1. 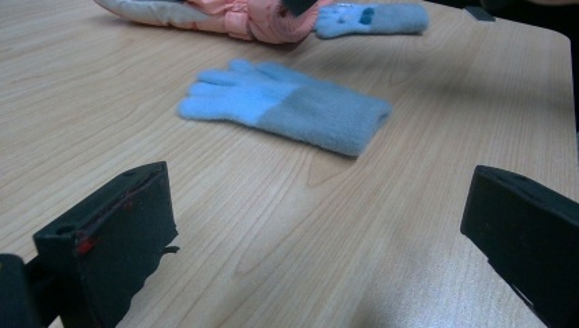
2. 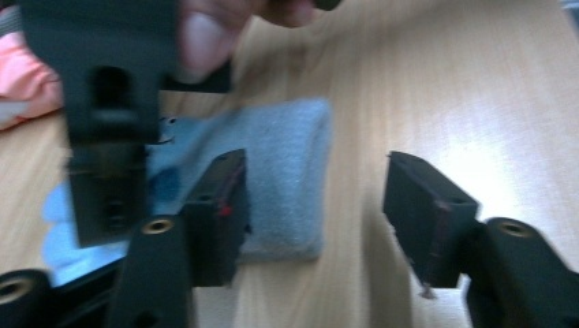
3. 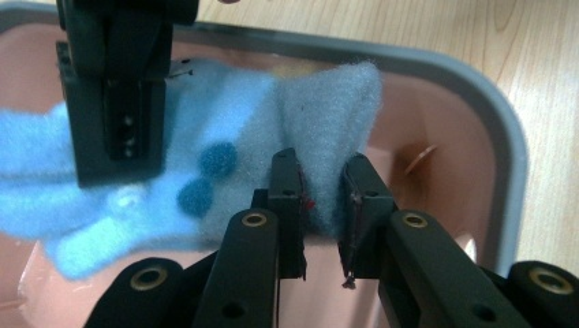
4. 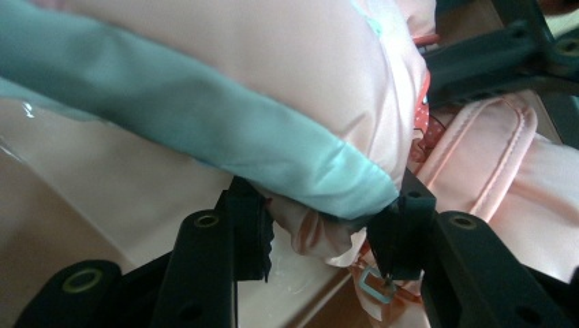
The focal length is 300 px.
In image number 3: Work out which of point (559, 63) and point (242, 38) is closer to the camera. Point (242, 38).
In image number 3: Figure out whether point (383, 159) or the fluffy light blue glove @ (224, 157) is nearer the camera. The fluffy light blue glove @ (224, 157).
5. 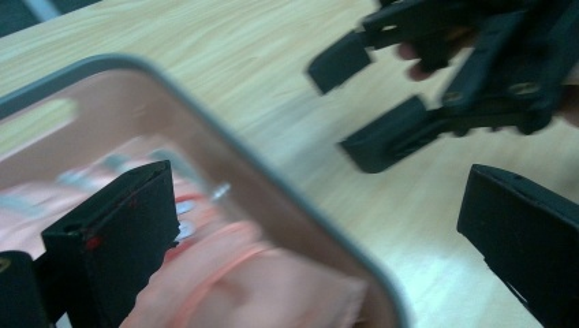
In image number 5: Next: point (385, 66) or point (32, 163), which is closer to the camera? Point (32, 163).
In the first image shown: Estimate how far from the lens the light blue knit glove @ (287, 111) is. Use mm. 184 millimetres.
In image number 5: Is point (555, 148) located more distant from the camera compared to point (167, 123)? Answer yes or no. Yes.
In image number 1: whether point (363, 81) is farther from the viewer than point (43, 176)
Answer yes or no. Yes.
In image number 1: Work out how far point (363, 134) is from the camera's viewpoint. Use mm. 171 millimetres.
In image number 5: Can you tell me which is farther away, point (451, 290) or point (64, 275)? Point (451, 290).
